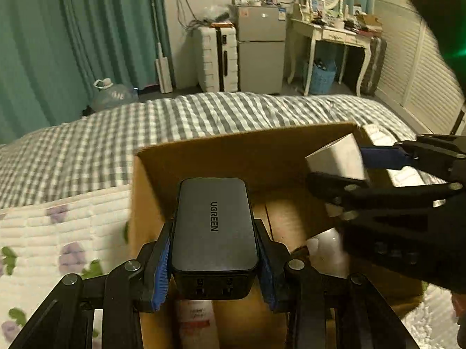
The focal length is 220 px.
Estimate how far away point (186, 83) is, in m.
1.984
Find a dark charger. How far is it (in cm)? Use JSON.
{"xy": [214, 250], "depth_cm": 9.1}
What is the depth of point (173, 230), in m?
0.100
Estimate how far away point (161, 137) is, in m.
0.315
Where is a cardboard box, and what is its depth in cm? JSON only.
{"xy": [268, 159], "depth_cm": 20.1}
